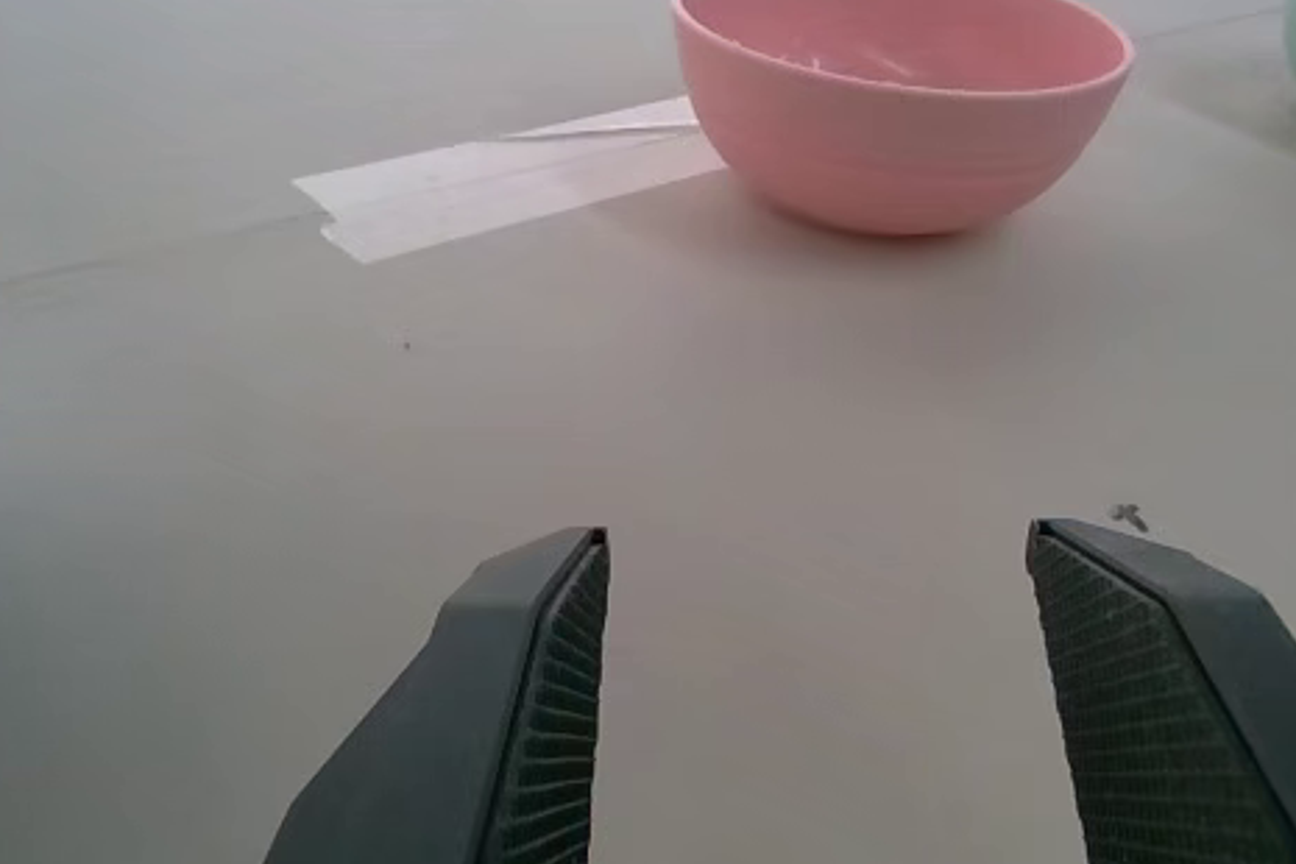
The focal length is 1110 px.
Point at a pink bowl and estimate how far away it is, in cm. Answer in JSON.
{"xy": [909, 126], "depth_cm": 29.1}
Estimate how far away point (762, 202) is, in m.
0.36
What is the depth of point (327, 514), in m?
0.23
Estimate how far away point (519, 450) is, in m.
0.25
